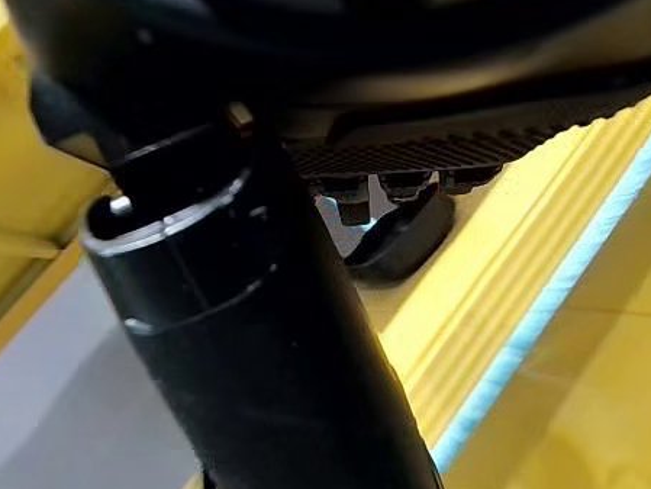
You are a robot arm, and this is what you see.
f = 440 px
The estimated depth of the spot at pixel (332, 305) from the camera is 7.0 centimetres.
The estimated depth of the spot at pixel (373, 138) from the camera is 6.9 centimetres.
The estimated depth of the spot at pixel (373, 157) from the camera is 7.6 centimetres.
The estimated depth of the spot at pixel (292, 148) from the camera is 7.2 centimetres.
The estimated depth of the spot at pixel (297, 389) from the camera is 6.8 centimetres.
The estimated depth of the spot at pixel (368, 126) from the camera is 6.6 centimetres.
